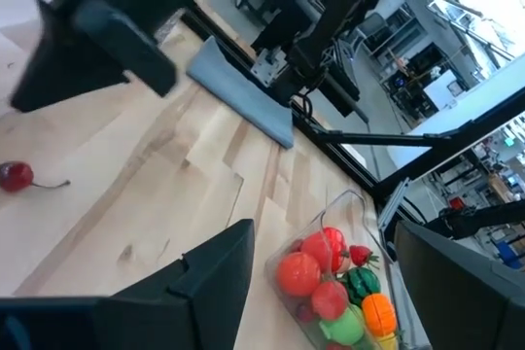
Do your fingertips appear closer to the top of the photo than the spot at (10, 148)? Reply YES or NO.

NO

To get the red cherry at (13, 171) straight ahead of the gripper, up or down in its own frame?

down

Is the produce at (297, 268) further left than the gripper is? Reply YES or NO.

YES

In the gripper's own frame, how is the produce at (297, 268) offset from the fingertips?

1.0 cm to the left, 17.8 cm down, 22.5 cm forward

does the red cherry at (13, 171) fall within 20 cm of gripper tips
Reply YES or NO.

NO

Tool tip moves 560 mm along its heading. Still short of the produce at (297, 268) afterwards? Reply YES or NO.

NO

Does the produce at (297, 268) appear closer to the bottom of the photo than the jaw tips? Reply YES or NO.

YES

